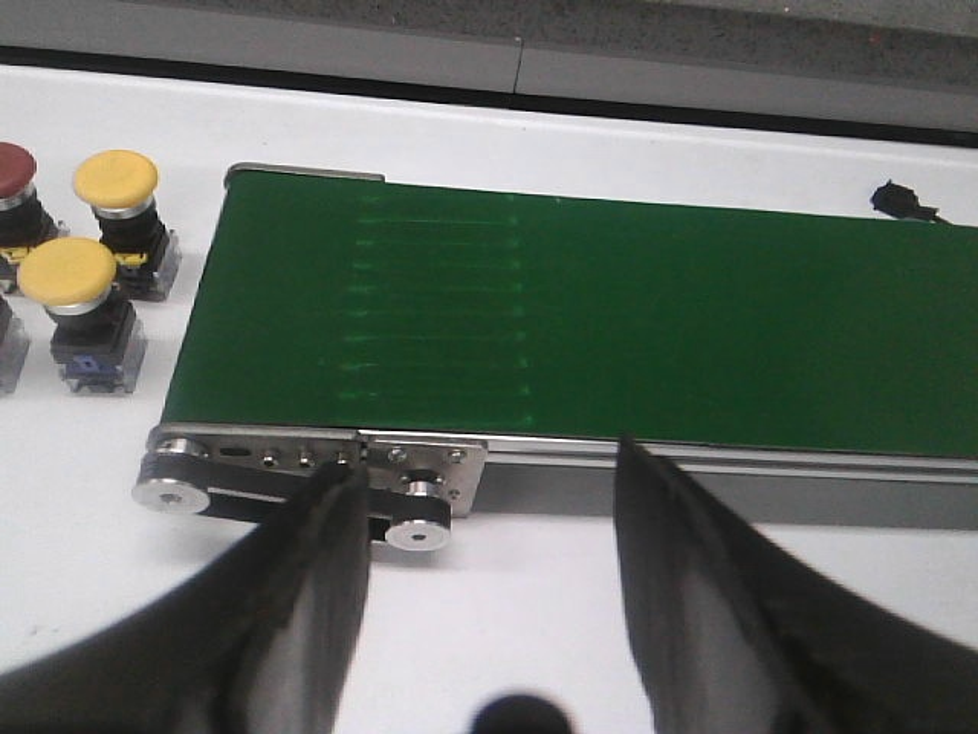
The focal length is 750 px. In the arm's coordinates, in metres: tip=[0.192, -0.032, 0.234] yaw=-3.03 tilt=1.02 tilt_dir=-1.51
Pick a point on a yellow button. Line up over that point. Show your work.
Yellow button: at (116, 179)
Spot straight below the gripper: below the image
Gap right in the image ≈ -0.165 m
Gap up in the image ≈ 0.237 m
Image right, in the arm's axes = (cos(yaw), sin(yaw)) = (cos(-3.03), sin(-3.03)) = (-0.994, -0.111)
Image up, in the arm's axes = (-sin(yaw), cos(yaw)) = (0.111, -0.994)
Move = gap right × image right + gap up × image up = -0.165 × (-0.994, -0.111) + 0.237 × (0.111, -0.994) = (0.190, -0.217) m
New position = tip + move = (0.192, -0.032) + (0.190, -0.217) = (0.382, -0.249) m
Distance to move = √(0.190² + (-0.217)²) = 0.288 m
Lined up to begin with (within 0.02 m)? 0.288 ≥ 0.02, so no
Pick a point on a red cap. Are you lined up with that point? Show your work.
Red cap: at (19, 167)
Spot straight below the gripper: below the image
Gap right in the image ≈ -0.211 m
Gap up in the image ≈ 0.239 m
Image right, in the arm's axes = (cos(yaw), sin(yaw)) = (cos(-3.03), sin(-3.03)) = (-0.994, -0.111)
Image up, in the arm's axes = (-sin(yaw), cos(yaw)) = (0.111, -0.994)
Move = gap right × image right + gap up × image up = -0.211 × (-0.994, -0.111) + 0.239 × (0.111, -0.994) = (0.236, -0.214) m
New position = tip + move = (0.192, -0.032) + (0.236, -0.214) = (0.428, -0.246) m
Distance to move = √(0.236² + (-0.214)²) = 0.319 m
Lined up (within 0.02 m)? 0.319 ≥ 0.02, so no
